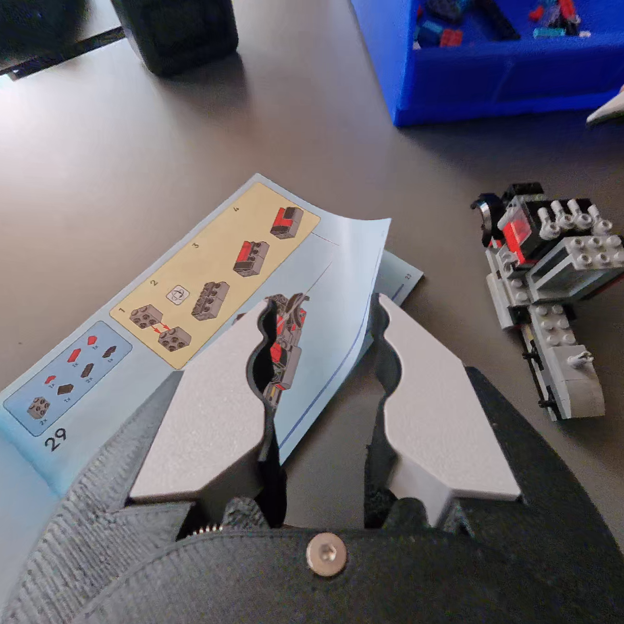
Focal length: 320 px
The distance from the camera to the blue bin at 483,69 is 195 millimeters.
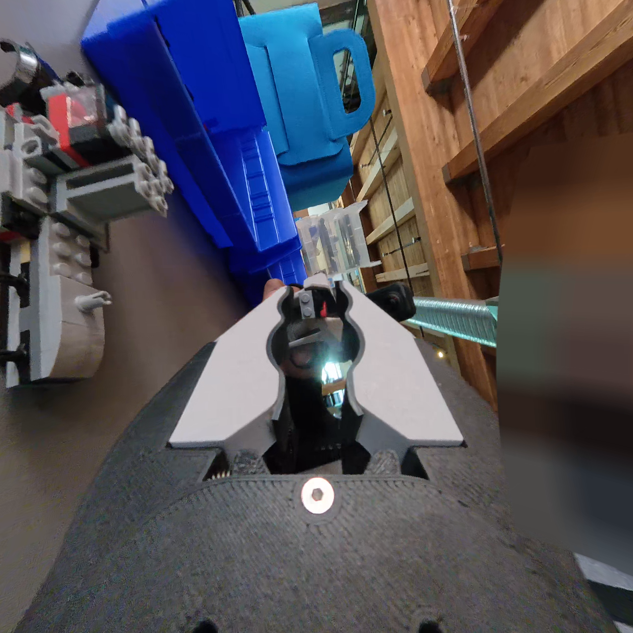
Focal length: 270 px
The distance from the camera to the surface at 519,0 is 2383 millimeters.
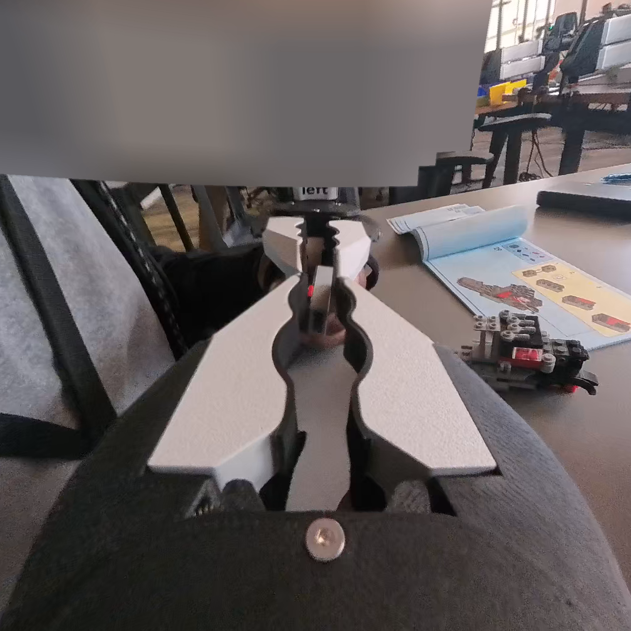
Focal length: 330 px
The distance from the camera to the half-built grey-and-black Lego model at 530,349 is 214 millimeters.
